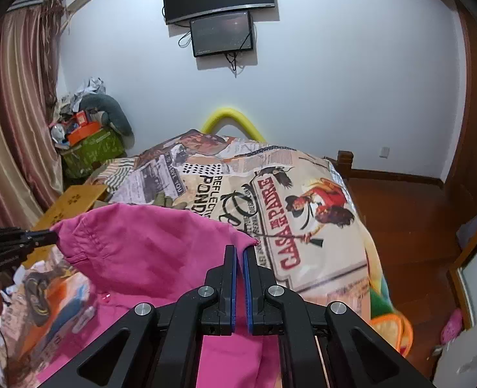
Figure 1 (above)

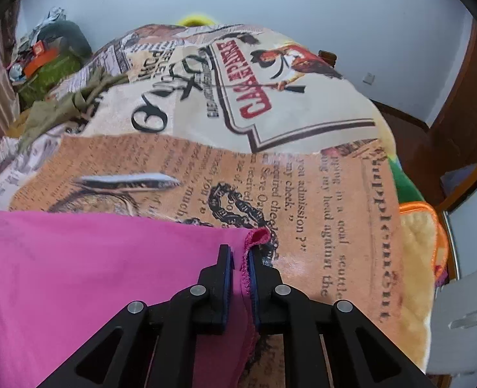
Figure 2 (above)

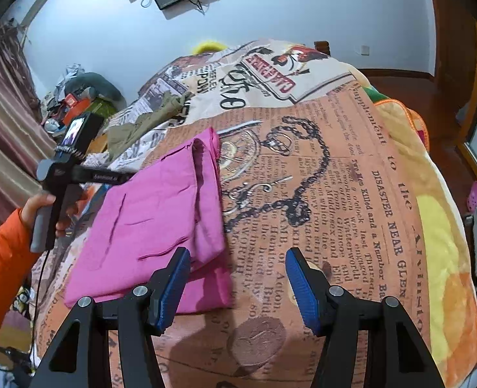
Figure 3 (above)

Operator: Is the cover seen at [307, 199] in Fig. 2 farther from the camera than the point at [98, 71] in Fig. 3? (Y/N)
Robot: N
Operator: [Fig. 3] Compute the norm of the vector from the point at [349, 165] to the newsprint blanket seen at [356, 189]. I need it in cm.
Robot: 3.9 centimetres
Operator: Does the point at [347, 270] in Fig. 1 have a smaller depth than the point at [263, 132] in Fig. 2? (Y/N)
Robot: N
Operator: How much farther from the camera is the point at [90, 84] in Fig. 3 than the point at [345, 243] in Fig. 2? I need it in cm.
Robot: 101.8 centimetres
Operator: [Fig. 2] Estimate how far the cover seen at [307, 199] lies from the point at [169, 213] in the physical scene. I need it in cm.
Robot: 10.7 centimetres
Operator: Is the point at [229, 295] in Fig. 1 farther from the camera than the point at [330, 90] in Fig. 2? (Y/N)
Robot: N
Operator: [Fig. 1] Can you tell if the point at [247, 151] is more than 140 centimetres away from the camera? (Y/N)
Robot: N
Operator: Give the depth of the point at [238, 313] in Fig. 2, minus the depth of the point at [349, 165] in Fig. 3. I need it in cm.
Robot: -13.3 centimetres
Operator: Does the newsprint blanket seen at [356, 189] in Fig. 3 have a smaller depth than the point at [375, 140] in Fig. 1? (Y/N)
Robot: Y
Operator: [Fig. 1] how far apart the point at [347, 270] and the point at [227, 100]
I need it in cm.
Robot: 131.8 centimetres
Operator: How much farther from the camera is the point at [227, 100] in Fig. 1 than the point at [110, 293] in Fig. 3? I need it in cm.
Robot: 117.4 centimetres
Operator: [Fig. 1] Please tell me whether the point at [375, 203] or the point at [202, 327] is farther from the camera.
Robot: The point at [375, 203]
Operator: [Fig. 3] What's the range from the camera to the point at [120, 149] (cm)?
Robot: 47.5 centimetres
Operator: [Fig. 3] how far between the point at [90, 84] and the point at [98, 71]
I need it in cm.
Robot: 18.2 centimetres
